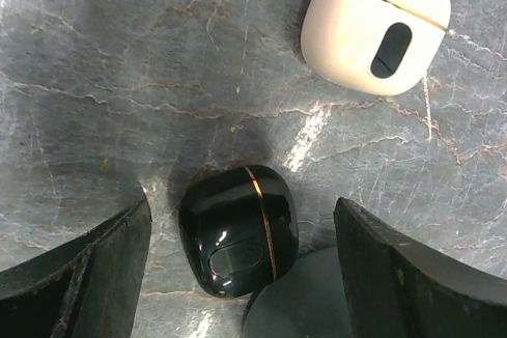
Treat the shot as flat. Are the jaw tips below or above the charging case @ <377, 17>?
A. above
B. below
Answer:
B
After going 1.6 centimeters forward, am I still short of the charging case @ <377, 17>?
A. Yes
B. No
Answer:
A
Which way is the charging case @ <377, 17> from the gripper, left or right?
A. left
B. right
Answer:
B
